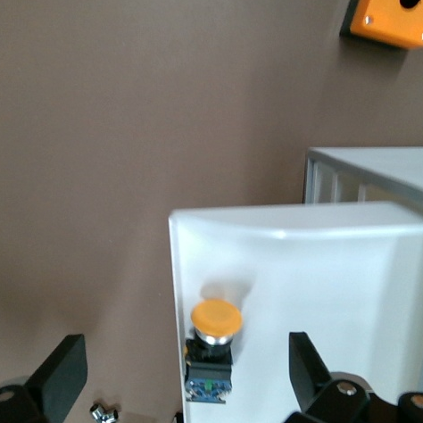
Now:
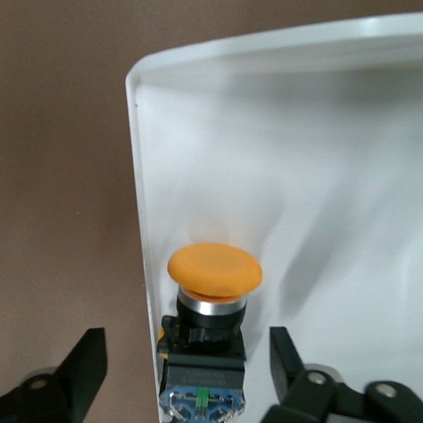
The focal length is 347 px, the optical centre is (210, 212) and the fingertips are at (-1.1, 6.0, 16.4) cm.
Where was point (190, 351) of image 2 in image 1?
[202, 361]
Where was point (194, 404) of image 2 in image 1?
[203, 388]
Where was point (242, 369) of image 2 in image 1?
[230, 369]
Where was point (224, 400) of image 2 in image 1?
[220, 386]
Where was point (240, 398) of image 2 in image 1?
[229, 385]
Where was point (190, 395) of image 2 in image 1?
[202, 383]
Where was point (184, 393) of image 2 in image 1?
[198, 382]
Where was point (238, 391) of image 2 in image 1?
[228, 381]
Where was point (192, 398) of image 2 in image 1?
[202, 385]
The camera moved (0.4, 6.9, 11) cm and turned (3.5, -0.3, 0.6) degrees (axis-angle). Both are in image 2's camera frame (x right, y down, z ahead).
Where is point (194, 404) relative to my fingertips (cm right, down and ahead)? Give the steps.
In image 1: (203, 388)
Lens distortion: small, but the shift is too small to rely on once the turn is undone
Depth by eye ≈ 14.7 cm
Right of the camera = (x - centre x) · depth / focal length = (194 - 210) · 14.7 / 347 = -0.7 cm
Down from the camera = (y - centre y) · depth / focal length = (404 - 212) · 14.7 / 347 = 8.1 cm
Offset = (right, down, depth) - fingertips = (-0.7, 8.1, 14.7) - (-1.1, 6.0, 16.4) = (0.4, 2.1, -1.7) cm
Would the fingertips close on that exact spot? no
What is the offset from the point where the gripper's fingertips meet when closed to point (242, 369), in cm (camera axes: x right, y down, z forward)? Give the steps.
In image 1: (230, 369)
Lens distortion: small
Corrected for the turn = (230, 369) rotated by (-3.5, 0.3, -0.6) degrees = (234, 395)
Shift in y = 395 - 369 = 26 px
Pixels from centre = 395 - 212 = 183 px
Depth = (focal length · move down - pixels from centre · move ahead) / shift = (347 · 6.9 - 183 · 11) / 26 = (2394.3 - 2013) / 26 = 381.3 / 26 = 14.7 cm
Right of the camera = (x - centre x) · depth / focal length = (242 - 210) · 14.7 / 347 = 1.4 cm
Down from the camera = (y - centre y) · depth / focal length = (369 - 212) · 14.7 / 347 = 6.7 cm
Offset = (right, down, depth) - fingertips = (1.4, 6.7, 14.7) - (-1.1, 6.0, 16.4) = (2.5, 0.7, -1.7) cm
Would the fingertips close on that exact spot? maybe
